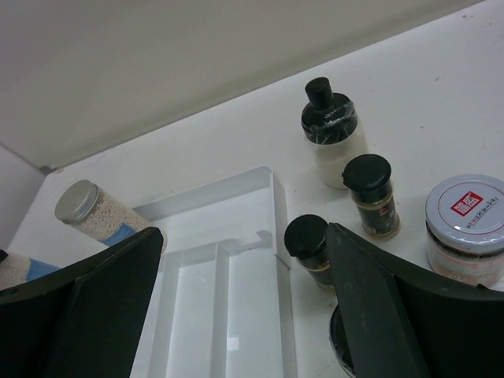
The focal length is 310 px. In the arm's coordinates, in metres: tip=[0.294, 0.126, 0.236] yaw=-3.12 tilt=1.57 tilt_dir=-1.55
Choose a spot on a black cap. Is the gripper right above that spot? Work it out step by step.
Black cap: at (305, 232)
Where the gripper would land: (348, 338)
Gap right in the picture ≈ 0.000 m
Gap up in the picture ≈ 0.061 m
Picture right, in the arm's axes = (cos(yaw), sin(yaw)) = (cos(-3.12), sin(-3.12)) = (-1.000, -0.022)
Picture up, in the arm's axes = (-sin(yaw), cos(yaw)) = (0.022, -1.000)
Move = gap right * picture right + gap up * picture up = 0.000 * (-1.000, -0.022) + 0.061 * (0.022, -1.000) = (0.001, -0.061) m
Target = tip + move = (0.294, 0.126) + (0.001, -0.061) = (0.295, 0.065) m
Distance to move = sqrt(0.001^2 + (-0.061)^2) = 0.061 m
Lined up (within 0.02 m)? 0.061 >= 0.02, so no
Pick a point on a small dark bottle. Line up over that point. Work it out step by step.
Small dark bottle: at (366, 175)
Where the gripper would land: (348, 338)
Gap right in the picture ≈ 0.061 m
Gap up in the picture ≈ 0.102 m
Picture right, in the arm's axes = (cos(yaw), sin(yaw)) = (cos(-3.12), sin(-3.12)) = (-1.000, -0.022)
Picture up, in the arm's axes = (-sin(yaw), cos(yaw)) = (0.022, -1.000)
Move = gap right * picture right + gap up * picture up = 0.061 * (-1.000, -0.022) + 0.102 * (0.022, -1.000) = (-0.059, -0.103) m
Target = tip + move = (0.294, 0.126) + (-0.059, -0.103) = (0.235, 0.023) m
Distance to move = sqrt((-0.059)^2 + (-0.103)^2) = 0.119 m
Already lined up (within 0.02 m)? 0.119 >= 0.02, so no
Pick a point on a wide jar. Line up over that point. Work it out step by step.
Wide jar: at (87, 208)
Where the gripper would land: (348, 338)
Gap right in the picture ≈ -0.246 m
Gap up in the picture ≈ 0.140 m
Picture right, in the arm's axes = (cos(yaw), sin(yaw)) = (cos(-3.12), sin(-3.12)) = (-1.000, -0.022)
Picture up, in the arm's axes = (-sin(yaw), cos(yaw)) = (0.022, -1.000)
Move = gap right * picture right + gap up * picture up = -0.246 * (-1.000, -0.022) + 0.140 * (0.022, -1.000) = (0.249, -0.135) m
Target = tip + move = (0.294, 0.126) + (0.249, -0.135) = (0.543, -0.009) m
Distance to move = sqrt(0.249^2 + (-0.135)^2) = 0.283 m
Already lined up (within 0.02 m)? 0.283 >= 0.02, so no
